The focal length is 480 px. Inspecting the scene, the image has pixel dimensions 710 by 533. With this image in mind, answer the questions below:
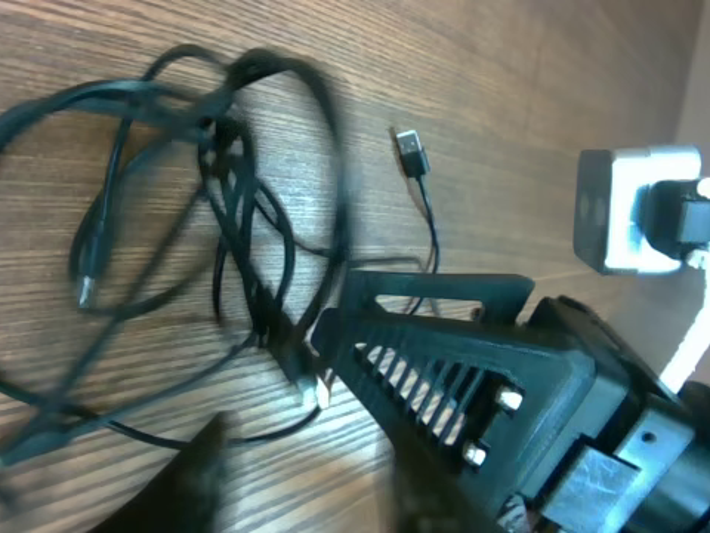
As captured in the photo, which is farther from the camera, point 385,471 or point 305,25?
point 385,471

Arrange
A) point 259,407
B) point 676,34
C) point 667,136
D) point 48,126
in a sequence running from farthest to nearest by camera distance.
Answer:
point 667,136 > point 676,34 > point 259,407 > point 48,126

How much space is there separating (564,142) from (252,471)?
405 millimetres

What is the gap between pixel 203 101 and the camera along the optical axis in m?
0.202

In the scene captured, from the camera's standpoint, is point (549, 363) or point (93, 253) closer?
point (549, 363)

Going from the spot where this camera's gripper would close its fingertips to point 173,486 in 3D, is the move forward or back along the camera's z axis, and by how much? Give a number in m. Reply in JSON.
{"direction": "back", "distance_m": 0.032}

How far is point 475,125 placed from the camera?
0.359 metres

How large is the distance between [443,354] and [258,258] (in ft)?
0.400

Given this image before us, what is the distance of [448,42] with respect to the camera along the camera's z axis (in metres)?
0.319

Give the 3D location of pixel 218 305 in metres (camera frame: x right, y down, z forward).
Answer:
(-0.066, 0.019, 0.225)

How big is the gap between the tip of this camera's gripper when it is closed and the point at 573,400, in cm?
8.0

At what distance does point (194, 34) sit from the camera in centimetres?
19.4

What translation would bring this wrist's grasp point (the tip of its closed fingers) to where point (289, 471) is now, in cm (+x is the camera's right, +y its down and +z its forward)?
(-3.0, 8.7, 18.6)

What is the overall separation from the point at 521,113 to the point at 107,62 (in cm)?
33.0

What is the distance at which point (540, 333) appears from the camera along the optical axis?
0.481 ft

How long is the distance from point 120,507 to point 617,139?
0.605 m

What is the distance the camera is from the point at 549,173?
0.462m

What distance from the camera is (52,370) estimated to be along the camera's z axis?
6.92 inches

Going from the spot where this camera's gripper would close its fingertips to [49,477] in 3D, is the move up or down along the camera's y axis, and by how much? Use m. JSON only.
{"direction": "down", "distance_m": 0.051}

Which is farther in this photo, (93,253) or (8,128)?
(93,253)

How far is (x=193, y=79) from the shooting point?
197 mm

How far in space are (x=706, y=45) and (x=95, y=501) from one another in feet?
2.911

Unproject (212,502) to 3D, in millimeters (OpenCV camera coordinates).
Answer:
(-25, 42, 83)

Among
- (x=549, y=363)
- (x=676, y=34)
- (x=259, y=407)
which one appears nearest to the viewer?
(x=549, y=363)

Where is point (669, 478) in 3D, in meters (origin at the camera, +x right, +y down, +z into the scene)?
(0.096, 0.065, 0.154)

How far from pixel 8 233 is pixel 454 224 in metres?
0.282

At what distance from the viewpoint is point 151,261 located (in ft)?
0.647
